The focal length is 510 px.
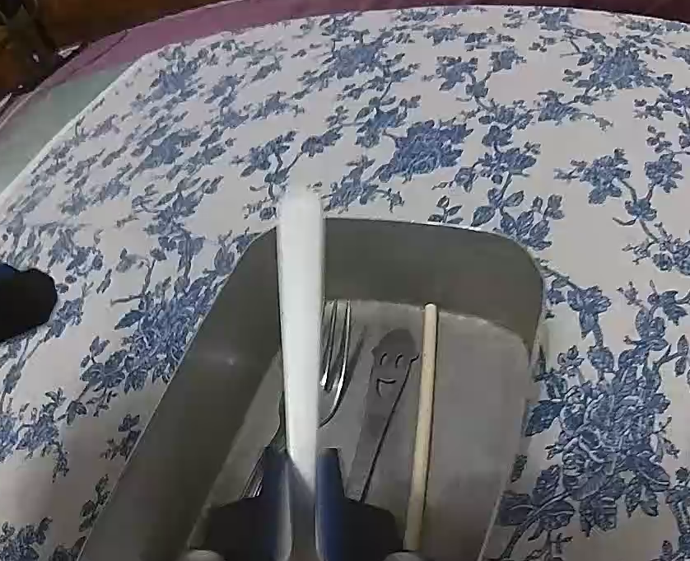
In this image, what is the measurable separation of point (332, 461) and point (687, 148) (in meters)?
0.299

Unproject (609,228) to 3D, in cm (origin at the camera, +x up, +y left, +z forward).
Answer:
(3.0, -13.8, 23.9)

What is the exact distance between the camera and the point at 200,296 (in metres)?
0.281

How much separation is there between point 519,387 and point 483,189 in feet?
0.420

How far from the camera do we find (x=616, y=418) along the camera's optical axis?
176 mm

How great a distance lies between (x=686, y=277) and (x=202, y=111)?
1.357ft

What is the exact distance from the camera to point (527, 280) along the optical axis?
17.5 cm

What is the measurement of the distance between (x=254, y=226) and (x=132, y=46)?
1175mm

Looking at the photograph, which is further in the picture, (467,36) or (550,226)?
(467,36)

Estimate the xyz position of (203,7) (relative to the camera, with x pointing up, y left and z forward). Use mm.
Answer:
(758, 363, 1210)

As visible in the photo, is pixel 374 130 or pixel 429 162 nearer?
pixel 429 162

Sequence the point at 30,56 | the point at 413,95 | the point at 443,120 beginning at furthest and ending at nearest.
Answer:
the point at 30,56, the point at 413,95, the point at 443,120

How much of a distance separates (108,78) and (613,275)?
0.704 meters

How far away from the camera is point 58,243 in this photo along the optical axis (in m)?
0.369

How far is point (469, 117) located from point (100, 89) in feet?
1.771

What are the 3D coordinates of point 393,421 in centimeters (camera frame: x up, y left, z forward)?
(-5.6, -2.0, 19.8)

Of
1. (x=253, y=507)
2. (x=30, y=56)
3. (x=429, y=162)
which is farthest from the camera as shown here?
(x=30, y=56)

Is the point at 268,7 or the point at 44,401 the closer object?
the point at 44,401

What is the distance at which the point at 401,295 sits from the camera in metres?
0.227

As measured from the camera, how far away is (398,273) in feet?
0.714

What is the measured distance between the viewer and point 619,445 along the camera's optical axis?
6.64 inches

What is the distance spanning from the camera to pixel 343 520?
89 millimetres

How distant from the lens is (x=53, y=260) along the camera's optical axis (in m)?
0.360
